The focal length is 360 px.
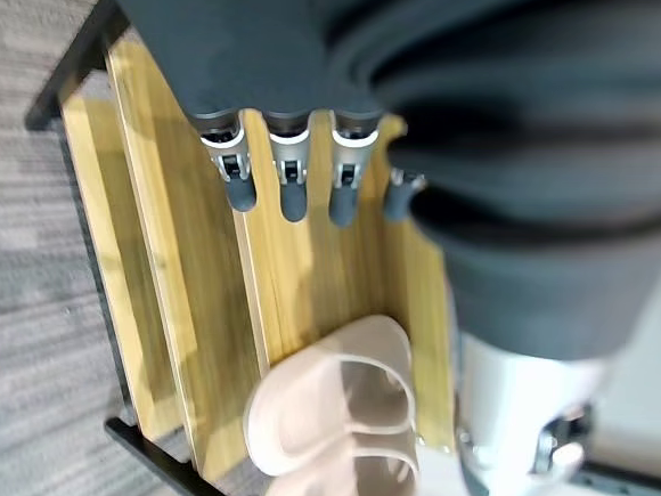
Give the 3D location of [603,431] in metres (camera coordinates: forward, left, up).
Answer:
(0.338, -0.276, -0.185)

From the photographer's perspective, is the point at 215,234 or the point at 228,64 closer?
the point at 228,64

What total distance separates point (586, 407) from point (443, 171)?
47mm

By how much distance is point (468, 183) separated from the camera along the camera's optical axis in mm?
51

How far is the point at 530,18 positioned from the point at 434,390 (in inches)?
16.62

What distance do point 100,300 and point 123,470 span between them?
292mm

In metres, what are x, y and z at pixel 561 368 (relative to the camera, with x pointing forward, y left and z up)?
(0.049, -0.033, -0.017)

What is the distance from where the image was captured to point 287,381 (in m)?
0.278

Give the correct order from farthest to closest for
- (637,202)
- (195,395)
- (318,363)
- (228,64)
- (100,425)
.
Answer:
(100,425)
(195,395)
(318,363)
(228,64)
(637,202)

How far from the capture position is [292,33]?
0.209ft

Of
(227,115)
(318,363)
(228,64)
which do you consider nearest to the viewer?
(228,64)

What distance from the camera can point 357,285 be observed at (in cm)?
39.8

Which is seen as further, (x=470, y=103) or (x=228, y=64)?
(x=228, y=64)

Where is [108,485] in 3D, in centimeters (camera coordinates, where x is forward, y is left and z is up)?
(57.0, 36.5, -39.1)

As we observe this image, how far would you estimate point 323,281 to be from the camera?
356mm

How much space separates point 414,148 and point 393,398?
318mm

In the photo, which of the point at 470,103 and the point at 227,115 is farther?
the point at 227,115

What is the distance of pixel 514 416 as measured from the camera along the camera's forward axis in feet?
0.233

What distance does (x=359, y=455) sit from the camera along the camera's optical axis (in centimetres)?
32.8

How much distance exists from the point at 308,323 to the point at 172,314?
172mm

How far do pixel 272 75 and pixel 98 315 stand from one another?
0.627m

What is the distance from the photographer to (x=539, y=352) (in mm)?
47

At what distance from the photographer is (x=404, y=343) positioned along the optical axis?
36.8cm
